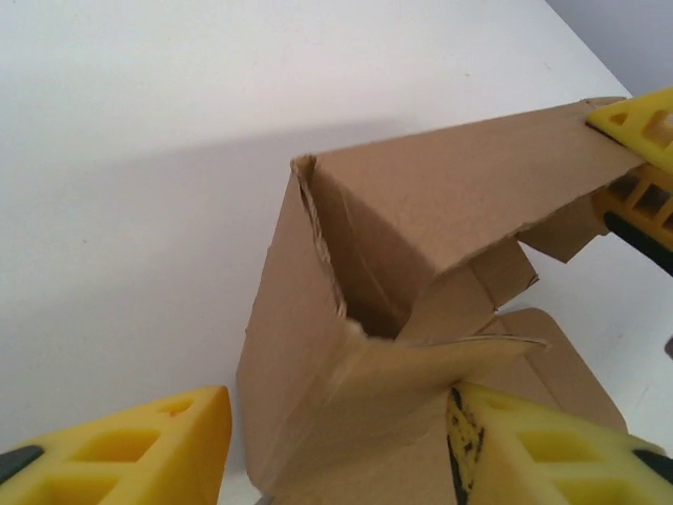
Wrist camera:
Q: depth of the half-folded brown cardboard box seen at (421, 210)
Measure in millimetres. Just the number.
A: 75
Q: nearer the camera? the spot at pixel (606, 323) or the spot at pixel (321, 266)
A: spot at pixel (321, 266)
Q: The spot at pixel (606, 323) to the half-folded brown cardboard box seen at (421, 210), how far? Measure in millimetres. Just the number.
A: 271
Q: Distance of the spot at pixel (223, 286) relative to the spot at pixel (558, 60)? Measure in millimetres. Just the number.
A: 510
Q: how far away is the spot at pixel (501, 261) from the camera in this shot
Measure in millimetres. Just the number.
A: 234
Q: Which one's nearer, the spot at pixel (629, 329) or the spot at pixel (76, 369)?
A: spot at pixel (76, 369)
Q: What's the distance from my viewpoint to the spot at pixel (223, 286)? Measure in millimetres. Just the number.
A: 175
